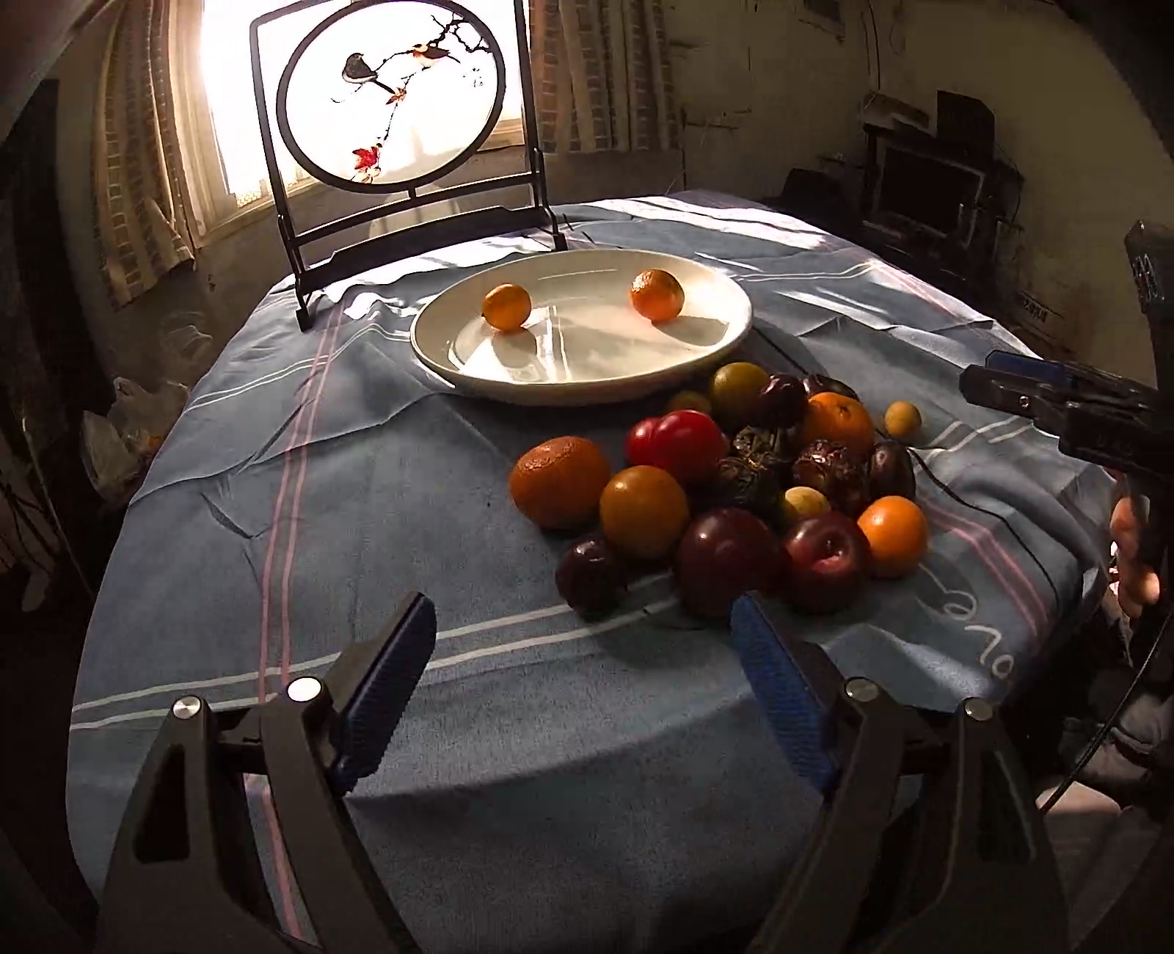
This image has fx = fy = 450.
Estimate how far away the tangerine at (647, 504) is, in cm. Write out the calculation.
Actual size ≈ 3.5 cm
Opposite edges: (618, 549), (668, 473)
Size in the image = sqrt((668 - 618)^2 + (549 - 473)^2) = 91 px
Distance from the camera = focal length * actual size / size in the image = 450 * 3.5 / 91 = 17.3 cm
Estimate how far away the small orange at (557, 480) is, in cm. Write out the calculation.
Actual size ≈ 4.2 cm
Opposite edges: (540, 526), (574, 436)
Size in the image = sqrt((574 - 540)^2 + (526 - 436)^2) = 96 px
Distance from the camera = focal length * actual size / size in the image = 450 * 4.2 / 96 = 19.7 cm
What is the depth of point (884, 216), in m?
1.185
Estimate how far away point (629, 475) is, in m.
0.175
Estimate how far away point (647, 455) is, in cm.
19.3
